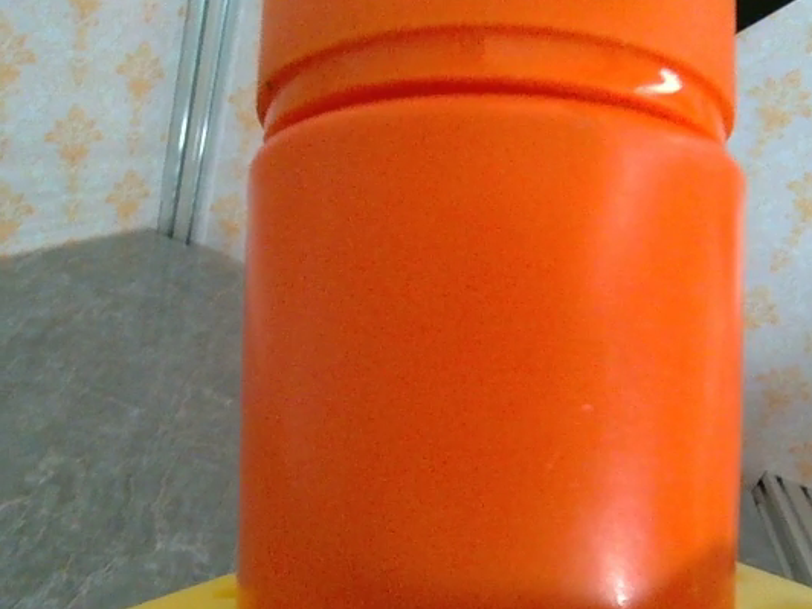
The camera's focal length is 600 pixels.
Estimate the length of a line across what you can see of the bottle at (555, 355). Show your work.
Actual size ~ 4.9 cm
Endpoints: (244, 352), (738, 358)
Size in pixels = sqrt((738 - 244)**2 + (358 - 352)**2) = 494 px
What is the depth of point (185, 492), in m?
0.349
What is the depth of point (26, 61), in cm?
46.4
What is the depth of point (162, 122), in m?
0.627
